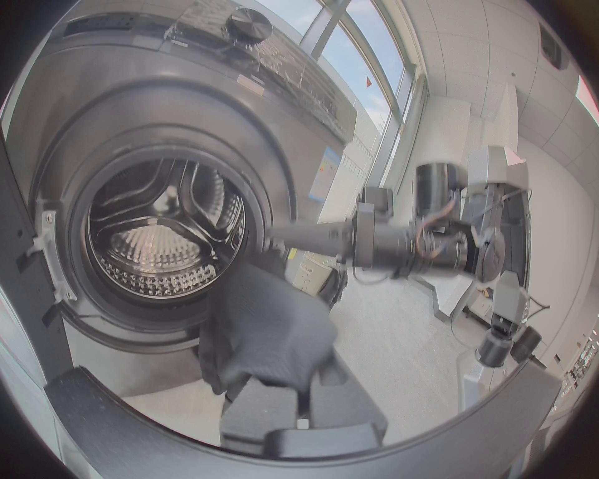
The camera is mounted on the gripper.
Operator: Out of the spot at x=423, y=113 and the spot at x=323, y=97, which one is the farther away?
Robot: the spot at x=423, y=113
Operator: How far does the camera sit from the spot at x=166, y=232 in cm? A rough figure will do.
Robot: 42 cm
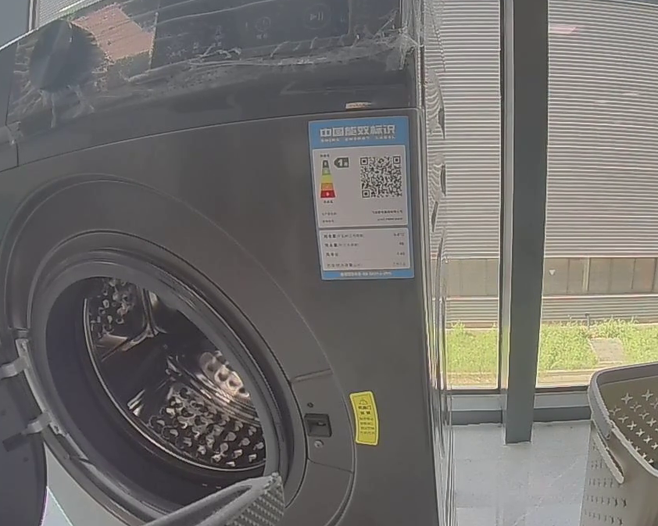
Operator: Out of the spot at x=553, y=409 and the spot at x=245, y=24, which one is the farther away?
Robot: the spot at x=553, y=409
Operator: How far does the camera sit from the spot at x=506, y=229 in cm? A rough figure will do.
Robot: 79 cm
